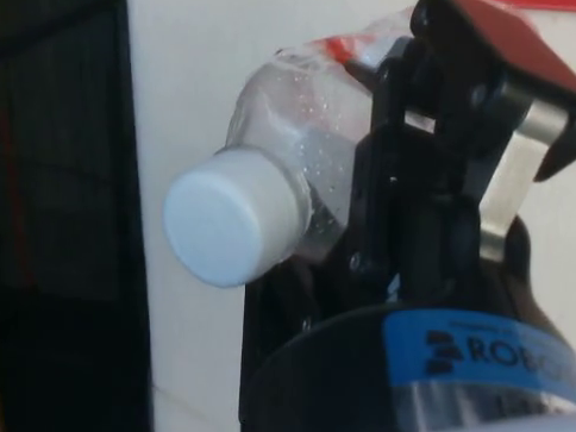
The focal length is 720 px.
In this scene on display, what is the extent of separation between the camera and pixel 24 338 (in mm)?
1533

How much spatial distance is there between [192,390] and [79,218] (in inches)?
34.79

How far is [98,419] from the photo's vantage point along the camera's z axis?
4.525 ft

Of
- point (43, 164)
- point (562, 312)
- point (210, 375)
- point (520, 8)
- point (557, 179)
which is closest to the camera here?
point (520, 8)

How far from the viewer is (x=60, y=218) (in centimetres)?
155.3

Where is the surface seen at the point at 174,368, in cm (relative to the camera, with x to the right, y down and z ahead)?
(-11.7, 15.6, 74.3)

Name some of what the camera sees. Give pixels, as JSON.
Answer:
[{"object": "white cap", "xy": [235, 217]}]

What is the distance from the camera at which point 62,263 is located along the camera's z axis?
159.5 centimetres

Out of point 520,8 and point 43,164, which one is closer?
point 520,8

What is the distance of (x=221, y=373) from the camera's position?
73.7cm

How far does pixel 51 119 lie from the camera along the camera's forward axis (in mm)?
1459

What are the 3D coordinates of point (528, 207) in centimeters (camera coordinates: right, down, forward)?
(20.0, -0.7, 61.0)

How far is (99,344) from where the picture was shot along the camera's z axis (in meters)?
1.53

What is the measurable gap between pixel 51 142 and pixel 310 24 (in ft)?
3.42

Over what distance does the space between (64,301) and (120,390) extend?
290 millimetres

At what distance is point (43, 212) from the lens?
5.101 ft

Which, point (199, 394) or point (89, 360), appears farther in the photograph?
point (89, 360)

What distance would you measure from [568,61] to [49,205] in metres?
1.23
